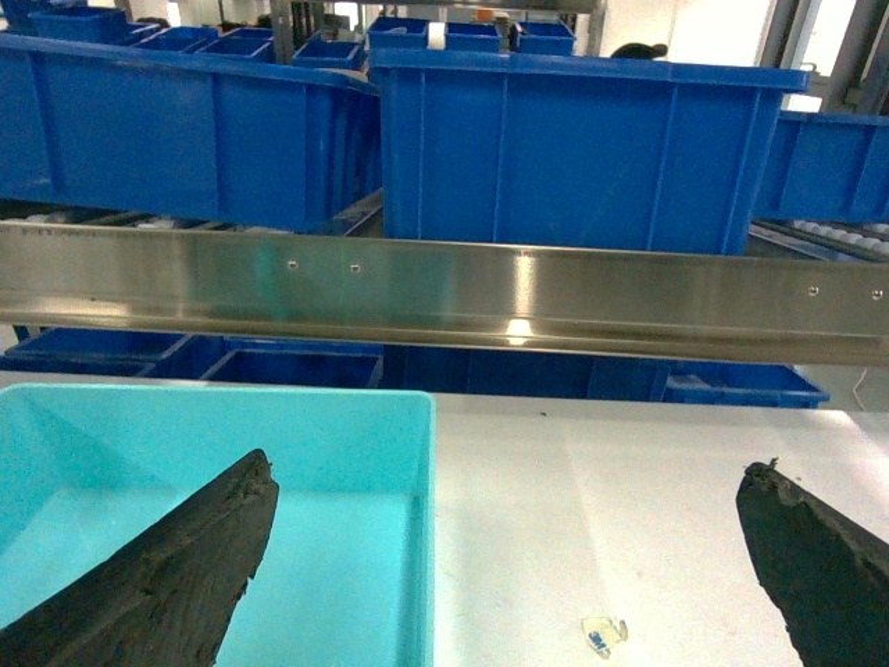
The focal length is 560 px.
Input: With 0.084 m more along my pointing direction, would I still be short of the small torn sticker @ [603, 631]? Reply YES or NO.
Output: YES
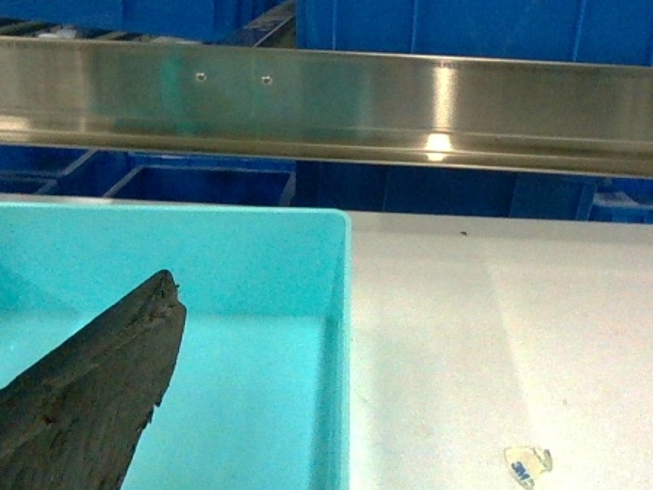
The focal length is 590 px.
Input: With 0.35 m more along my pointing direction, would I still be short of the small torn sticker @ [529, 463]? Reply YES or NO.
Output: NO
